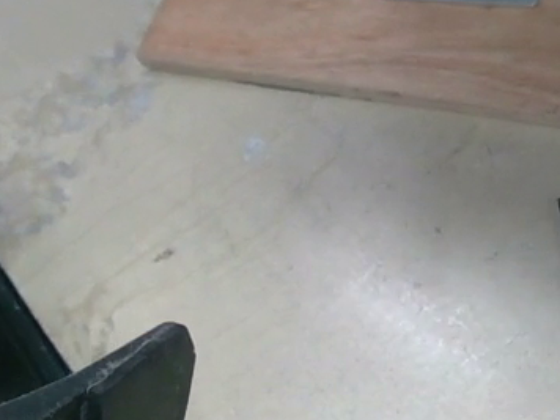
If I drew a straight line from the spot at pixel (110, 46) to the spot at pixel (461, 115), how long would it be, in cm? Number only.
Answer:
28.5
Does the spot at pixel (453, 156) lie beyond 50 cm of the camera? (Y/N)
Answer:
N
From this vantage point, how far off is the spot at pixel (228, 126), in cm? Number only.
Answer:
46.1
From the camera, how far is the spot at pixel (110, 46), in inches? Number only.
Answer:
21.4
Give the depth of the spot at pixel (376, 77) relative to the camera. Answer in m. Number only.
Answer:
0.409
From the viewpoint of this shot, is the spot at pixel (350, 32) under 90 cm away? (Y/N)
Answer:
Y
